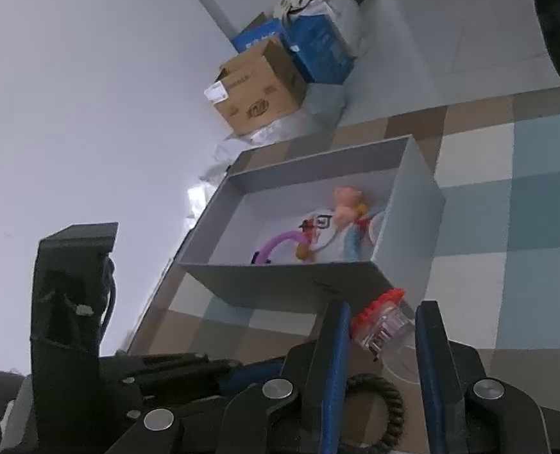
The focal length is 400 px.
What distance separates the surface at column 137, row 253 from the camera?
117.8 cm
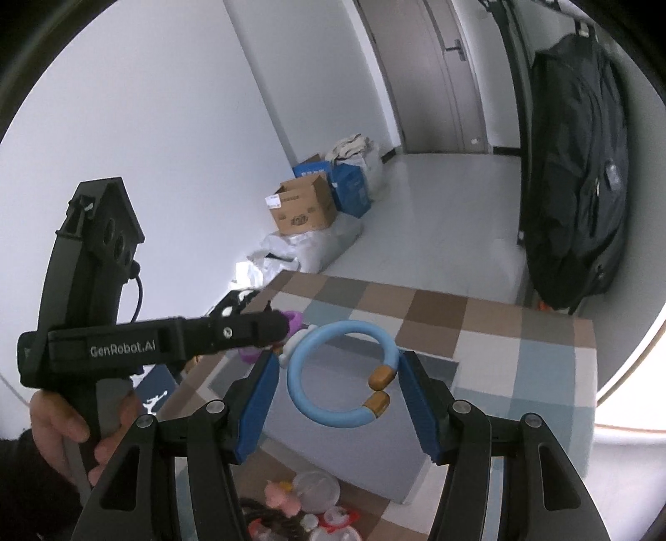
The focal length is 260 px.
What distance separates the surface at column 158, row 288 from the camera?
84.2 cm
